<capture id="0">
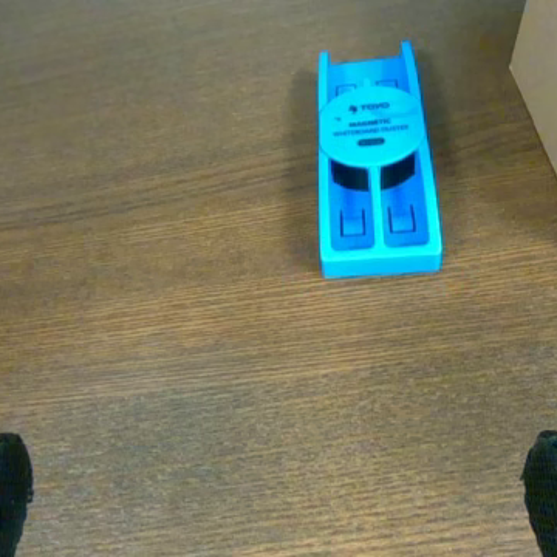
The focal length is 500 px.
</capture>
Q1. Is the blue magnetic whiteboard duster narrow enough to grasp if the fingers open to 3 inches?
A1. Yep

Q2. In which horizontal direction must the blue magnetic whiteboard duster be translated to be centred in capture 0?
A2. Left

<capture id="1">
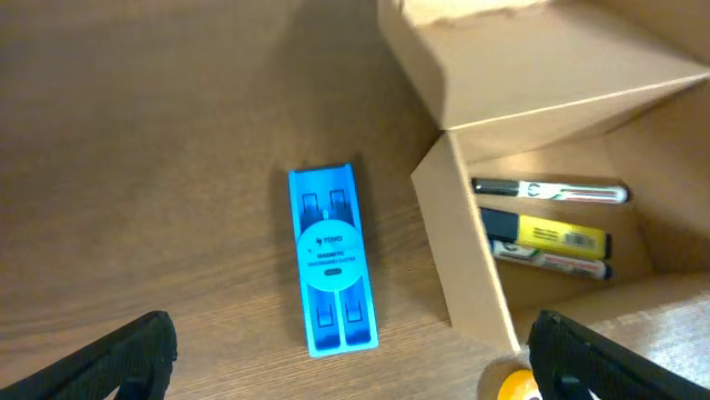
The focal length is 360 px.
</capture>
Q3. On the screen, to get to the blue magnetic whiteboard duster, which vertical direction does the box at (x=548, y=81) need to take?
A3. Down

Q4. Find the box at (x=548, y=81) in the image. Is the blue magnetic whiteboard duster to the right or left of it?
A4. Left

